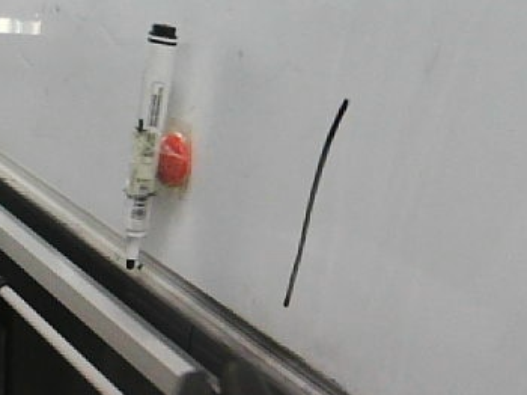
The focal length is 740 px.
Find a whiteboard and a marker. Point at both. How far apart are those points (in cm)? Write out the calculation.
Whiteboard: pixel (496, 290), depth ≈ 27.3 cm
Marker: pixel (158, 73), depth ≈ 37.6 cm
Difference in the image plane ≈ 16.7 cm
Depth difference = 37.6 − 27.3 = 10.3 cm
Total distance = √(difference in the image plane² + depth difference²) = √(16.7² + 10.3²) = 19.6 cm
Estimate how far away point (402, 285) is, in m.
0.304
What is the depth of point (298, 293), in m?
0.348
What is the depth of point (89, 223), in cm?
48.2
